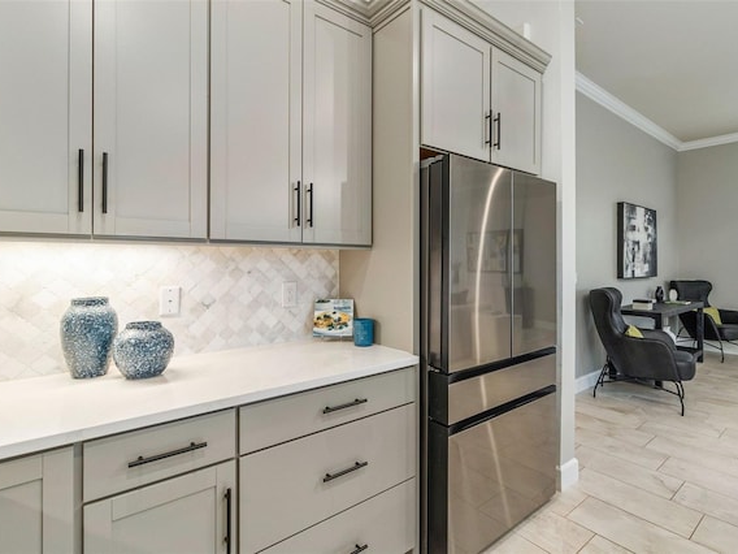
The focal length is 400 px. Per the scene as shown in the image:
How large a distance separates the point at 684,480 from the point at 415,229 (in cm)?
241

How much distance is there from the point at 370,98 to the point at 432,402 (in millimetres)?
1441

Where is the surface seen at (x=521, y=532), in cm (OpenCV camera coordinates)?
(77, 129, 200)

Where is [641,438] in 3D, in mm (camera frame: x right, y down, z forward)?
(2094, 1244, 3026)

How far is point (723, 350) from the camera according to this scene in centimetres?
568

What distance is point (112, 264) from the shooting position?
1552mm

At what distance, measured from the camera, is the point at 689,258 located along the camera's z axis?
6.09 meters

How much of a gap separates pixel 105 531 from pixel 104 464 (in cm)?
17

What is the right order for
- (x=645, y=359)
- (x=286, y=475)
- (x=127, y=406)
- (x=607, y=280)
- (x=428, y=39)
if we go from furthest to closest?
(x=607, y=280)
(x=645, y=359)
(x=428, y=39)
(x=286, y=475)
(x=127, y=406)

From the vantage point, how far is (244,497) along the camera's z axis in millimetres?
1242

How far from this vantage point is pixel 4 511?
93cm

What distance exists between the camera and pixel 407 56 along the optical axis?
1739 mm

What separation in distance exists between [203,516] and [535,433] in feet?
5.30

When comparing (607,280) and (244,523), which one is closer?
(244,523)

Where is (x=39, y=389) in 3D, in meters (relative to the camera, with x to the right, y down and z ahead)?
(-1.05, 0.36, 1.29)

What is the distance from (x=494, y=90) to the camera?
207 cm

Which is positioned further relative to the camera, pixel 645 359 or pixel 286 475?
pixel 645 359

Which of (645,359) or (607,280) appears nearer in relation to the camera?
(645,359)

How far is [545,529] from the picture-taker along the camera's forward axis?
6.60 feet

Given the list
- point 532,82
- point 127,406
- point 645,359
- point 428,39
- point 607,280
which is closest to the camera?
point 127,406

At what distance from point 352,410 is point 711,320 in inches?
222

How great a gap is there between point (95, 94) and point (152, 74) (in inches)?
7.7

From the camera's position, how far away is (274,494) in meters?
1.31
